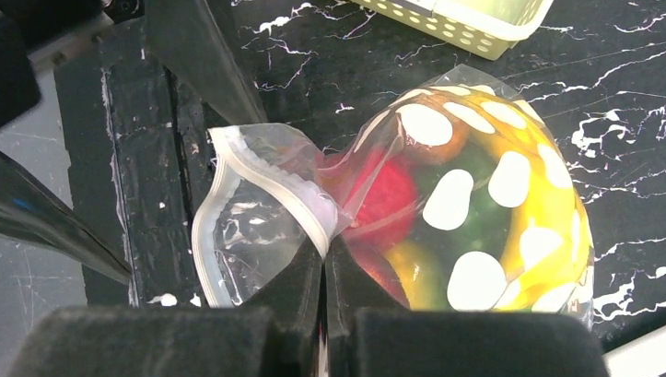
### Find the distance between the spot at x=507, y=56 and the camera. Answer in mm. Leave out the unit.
330

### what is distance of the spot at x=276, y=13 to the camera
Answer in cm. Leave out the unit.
36.4

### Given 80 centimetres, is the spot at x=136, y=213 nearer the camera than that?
Yes

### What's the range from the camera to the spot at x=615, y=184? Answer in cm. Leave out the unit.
31.4

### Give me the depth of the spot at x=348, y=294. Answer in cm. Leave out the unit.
8.7

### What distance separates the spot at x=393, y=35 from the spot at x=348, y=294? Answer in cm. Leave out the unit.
30.6

